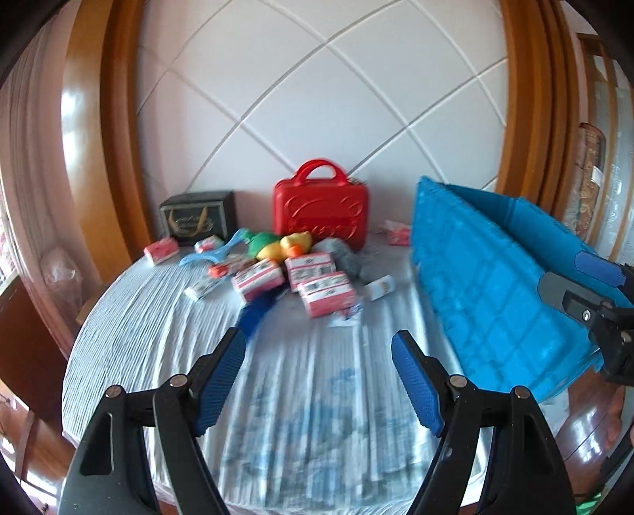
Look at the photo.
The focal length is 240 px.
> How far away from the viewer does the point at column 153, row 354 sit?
44.2 centimeters.
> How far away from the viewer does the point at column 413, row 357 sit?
9.0 centimeters.
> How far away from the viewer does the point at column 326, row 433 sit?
33.9 centimeters.
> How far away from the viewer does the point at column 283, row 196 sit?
67.9 centimeters.
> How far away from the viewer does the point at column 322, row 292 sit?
55.8 centimeters.
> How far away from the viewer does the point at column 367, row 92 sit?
66.5 centimeters.
